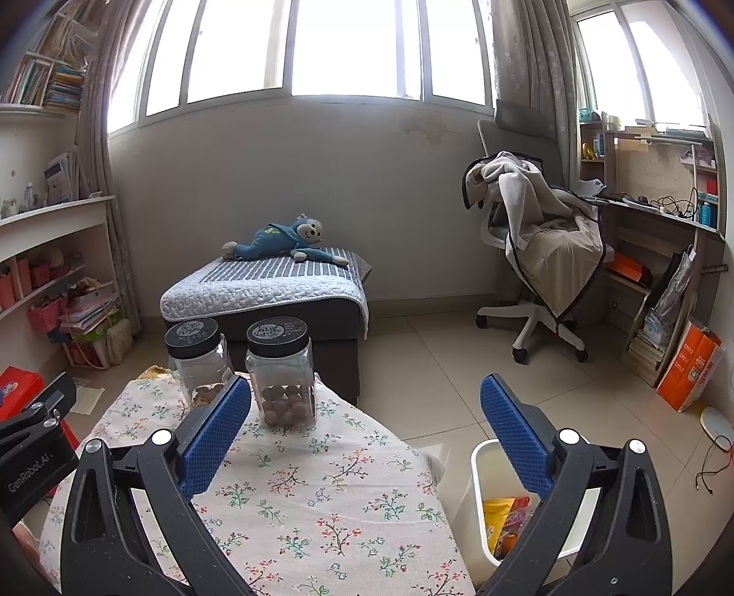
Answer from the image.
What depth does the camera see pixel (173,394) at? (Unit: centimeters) 43.5 centimeters
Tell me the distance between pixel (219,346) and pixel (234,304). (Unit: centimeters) 28.6 centimeters
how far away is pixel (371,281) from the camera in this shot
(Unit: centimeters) 132.6 centimeters
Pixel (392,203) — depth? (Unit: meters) 1.213 meters
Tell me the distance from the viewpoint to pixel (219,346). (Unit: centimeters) 37.6 centimeters
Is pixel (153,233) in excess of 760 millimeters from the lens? yes
